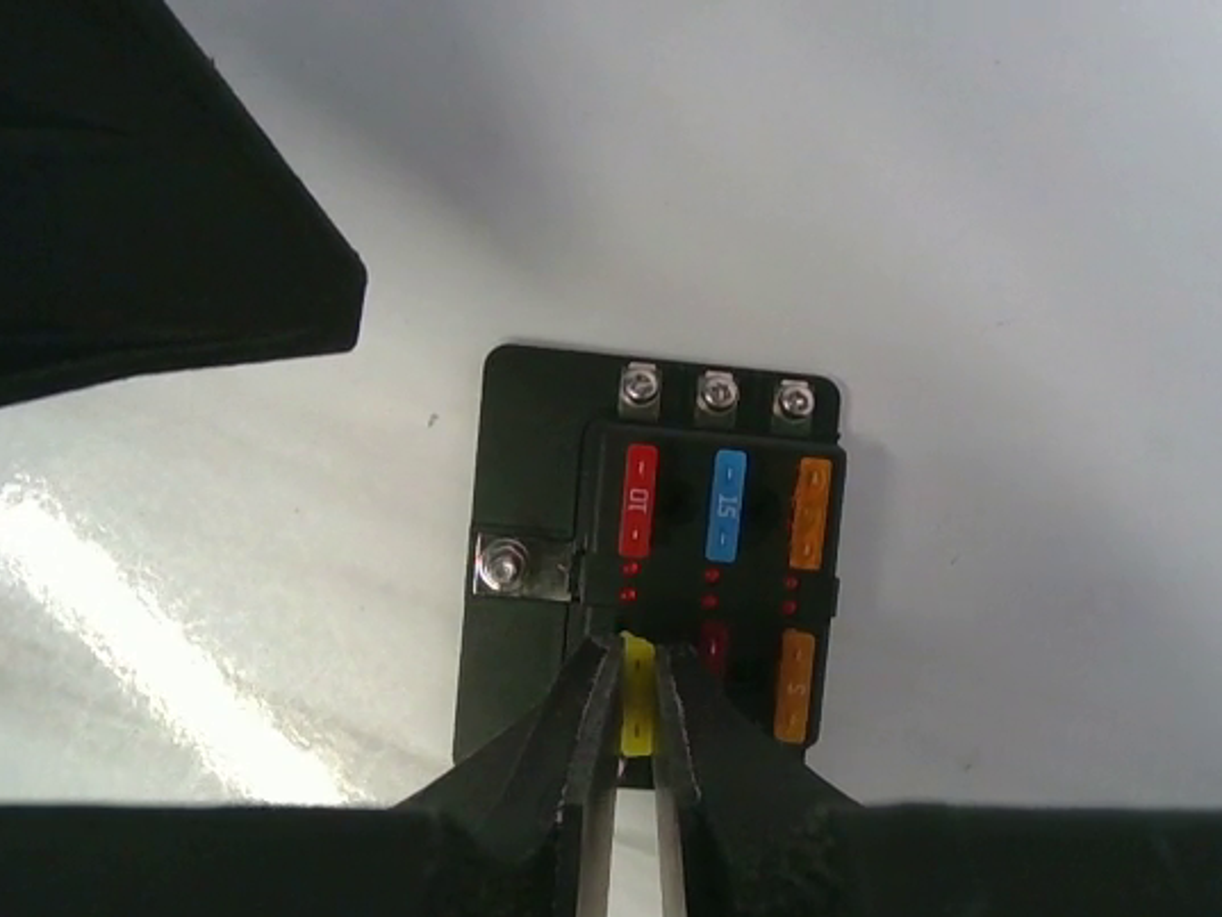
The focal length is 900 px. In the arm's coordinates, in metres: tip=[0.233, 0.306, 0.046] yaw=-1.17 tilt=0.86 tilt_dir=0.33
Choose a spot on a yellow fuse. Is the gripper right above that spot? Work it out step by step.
Yellow fuse: at (638, 688)
Going straight down, the gripper lands at: (618, 660)
Gap right in the image ~ 0.003 m
Gap up in the image ~ -0.003 m
Image right, in the arm's axes = (cos(yaw), sin(yaw)) = (cos(-1.17), sin(-1.17)) = (0.390, -0.921)
Image up, in the arm's axes = (-sin(yaw), cos(yaw)) = (0.921, 0.390)
Move = gap right * image right + gap up * image up = 0.003 * (0.390, -0.921) + (-0.003) * (0.921, 0.390) = (-0.002, -0.004) m
New position = tip + move = (0.233, 0.306) + (-0.002, -0.004) = (0.231, 0.302) m
Distance to move = sqrt((-0.002)**2 + (-0.004)**2) = 0.004 m
Lined up (within 0.02 m)? 0.004 < 0.02, so yes
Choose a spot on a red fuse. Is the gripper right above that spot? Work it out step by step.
Red fuse: at (638, 494)
Going straight down, the gripper lands at: (618, 660)
Gap right in the image ~ 0.004 m
Gap up in the image ~ 0.028 m
Image right, in the arm's axes = (cos(yaw), sin(yaw)) = (cos(-1.17), sin(-1.17)) = (0.390, -0.921)
Image up, in the arm's axes = (-sin(yaw), cos(yaw)) = (0.921, 0.390)
Move = gap right * image right + gap up * image up = 0.004 * (0.390, -0.921) + 0.028 * (0.921, 0.390) = (0.027, 0.007) m
New position = tip + move = (0.233, 0.306) + (0.027, 0.007) = (0.260, 0.313) m
Distance to move = sqrt(0.027**2 + 0.007**2) = 0.028 m
Lined up (within 0.02 m)? 0.028 >= 0.02, so no
